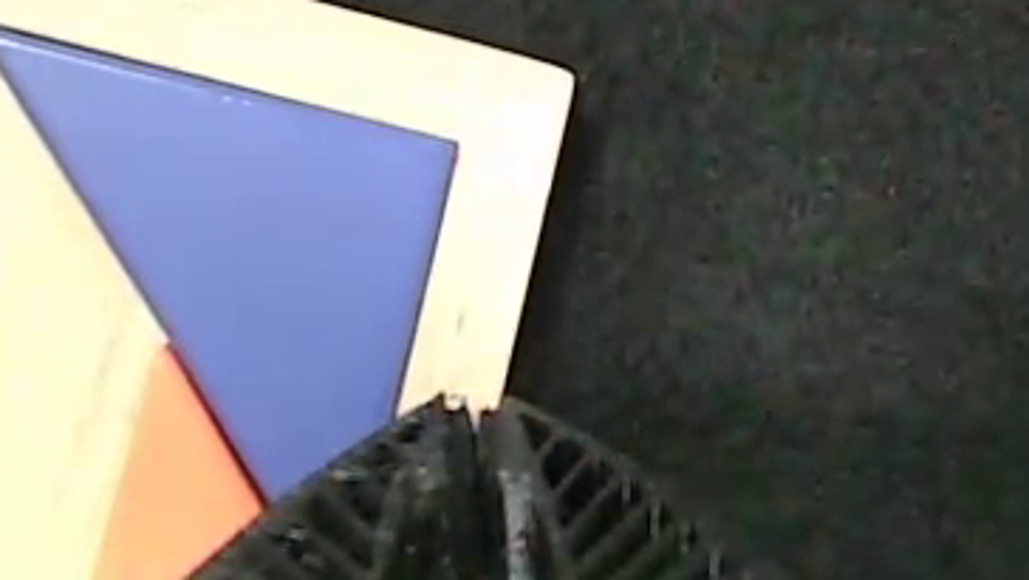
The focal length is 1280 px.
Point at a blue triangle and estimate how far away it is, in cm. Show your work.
Pixel: (275, 230)
Edge pixels: (124, 268), (364, 120)
Span in pixels = sqrt((364 - 124)^2 + (268 - 120)^2) = 282 px
True span ≈ 2.9 cm
Depth = focal length * true span / span in pixels = 1280 * 2.9 / 282 = 13.2 cm
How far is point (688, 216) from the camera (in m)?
0.14
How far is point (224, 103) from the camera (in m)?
0.14
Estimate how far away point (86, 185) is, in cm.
13.4
